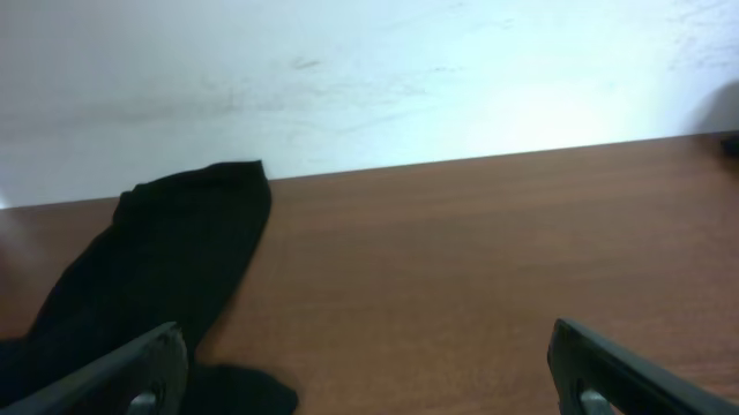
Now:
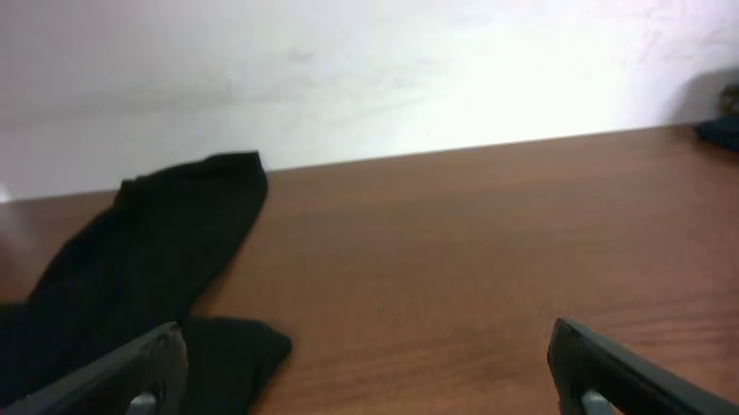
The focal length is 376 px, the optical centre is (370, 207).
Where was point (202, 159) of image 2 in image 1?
[204, 168]
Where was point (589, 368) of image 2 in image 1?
on the gripper
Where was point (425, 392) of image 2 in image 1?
out of view
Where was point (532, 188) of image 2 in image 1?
[547, 211]
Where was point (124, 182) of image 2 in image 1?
[123, 194]
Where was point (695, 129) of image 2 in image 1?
[722, 143]
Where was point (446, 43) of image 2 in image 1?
[461, 50]
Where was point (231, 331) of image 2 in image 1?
[236, 383]
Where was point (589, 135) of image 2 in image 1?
[608, 145]
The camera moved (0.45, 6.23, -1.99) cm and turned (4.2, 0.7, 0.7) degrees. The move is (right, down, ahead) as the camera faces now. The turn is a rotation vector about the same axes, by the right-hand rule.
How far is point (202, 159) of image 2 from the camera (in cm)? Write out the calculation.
Same point in image 1: (204, 168)
Lens distortion: small
Without the rotation = (204, 168) rotated by (-4.2, -0.7, -0.7) degrees = (199, 198)
Parallax in y = 198 − 159 = 39 px
Pixels from centre = 198 − 207 = -9 px
Depth = (focal length × move down − pixels from centre × move ahead) / parallax = (376 × 6.23 − (-9) × (-1.99)) / 39 = (2342.48 − 17.91) / 39 = 2324.57 / 39 = 59.6 cm
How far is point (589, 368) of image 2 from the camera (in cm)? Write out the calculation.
Same point in image 1: it moves with the camera, so can't triangulate
Depth by eye ≈ 7.8 cm
